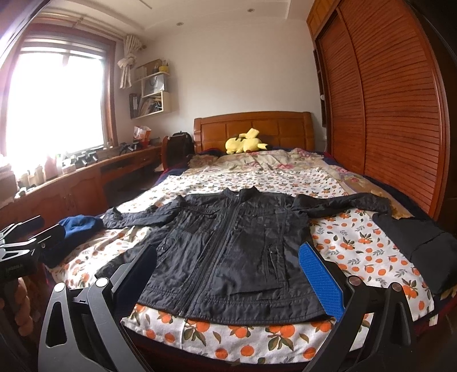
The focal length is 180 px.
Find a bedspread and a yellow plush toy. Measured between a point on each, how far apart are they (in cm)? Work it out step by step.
Bedspread: at (350, 239), depth ~ 41.9 cm
Yellow plush toy: at (246, 142), depth ~ 187.0 cm
Offset across the image ~ 72.4 cm
Depth offset = 187.0 - 41.9 = 145.1 cm
Distance = sqrt(offset across the image**2 + depth offset**2) = sqrt(72.4**2 + 145.1**2) = 162.2 cm
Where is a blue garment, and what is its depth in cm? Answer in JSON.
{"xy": [81, 227], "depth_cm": 51.4}
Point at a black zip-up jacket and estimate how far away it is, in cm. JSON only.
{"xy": [227, 248], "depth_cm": 45.7}
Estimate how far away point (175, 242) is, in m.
0.509
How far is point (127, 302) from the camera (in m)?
0.065
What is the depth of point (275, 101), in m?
1.918
